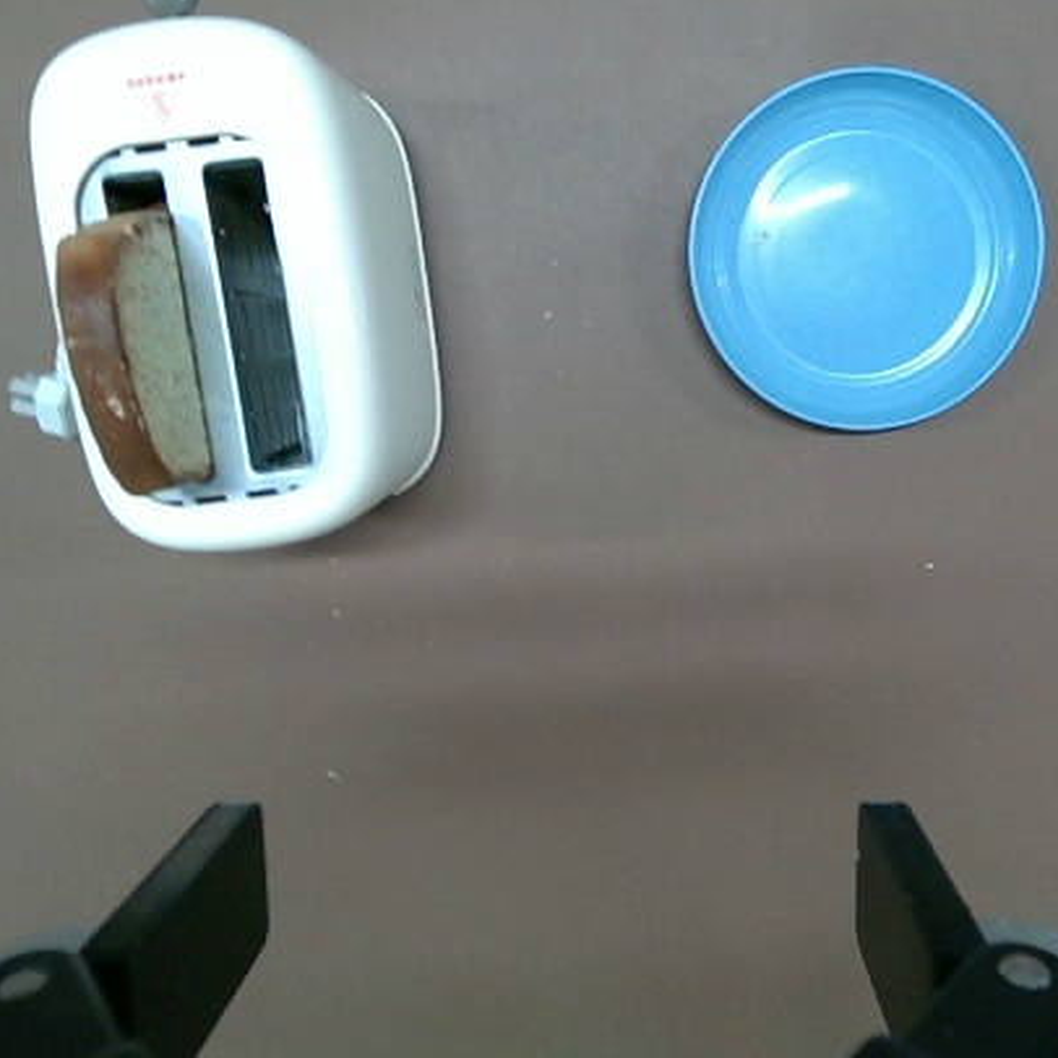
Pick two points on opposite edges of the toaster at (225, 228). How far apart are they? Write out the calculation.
Real size ≈ 21.7 cm
Edges: (225, 19), (225, 548)
Size in the image = 548 - 19 = 529 px
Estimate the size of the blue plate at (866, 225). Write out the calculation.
Real size ≈ 19.8 cm
Edges: (866, 69), (866, 428)
Size in the image = 428 - 69 = 359 px
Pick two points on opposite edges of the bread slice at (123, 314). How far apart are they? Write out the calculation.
Real size ≈ 10.0 cm
Edges: (107, 219), (154, 491)
Size in the image = √((154 - 107)² + (491 - 219)²) = 276 px
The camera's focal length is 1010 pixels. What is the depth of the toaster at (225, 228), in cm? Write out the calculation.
Depth = focal length · real size / size in the image = 1010 · 21.7 / 529 = 41.4 cm
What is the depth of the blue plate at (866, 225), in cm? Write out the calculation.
Depth = focal length · real size / size in the image = 1010 · 19.8 / 359 = 55.7 cm
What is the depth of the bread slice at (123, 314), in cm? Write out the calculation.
Depth = focal length · real size / size in the image = 1010 · 10.0 / 276 = 36.6 cm
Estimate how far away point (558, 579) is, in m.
0.60
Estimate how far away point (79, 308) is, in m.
0.34
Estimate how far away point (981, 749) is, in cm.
61.8
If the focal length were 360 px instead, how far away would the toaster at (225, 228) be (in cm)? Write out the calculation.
Depth = focal length · real size / size in the image = 360 · 21.7 / 529 = 14.8 cm
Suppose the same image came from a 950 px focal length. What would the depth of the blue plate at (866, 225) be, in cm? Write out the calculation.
Depth = focal length · real size / size in the image = 950 · 19.8 / 359 = 52.4 cm
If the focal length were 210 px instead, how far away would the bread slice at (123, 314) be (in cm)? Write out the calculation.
Depth = focal length · real size / size in the image = 210 · 10.0 / 276 = 7.6 cm
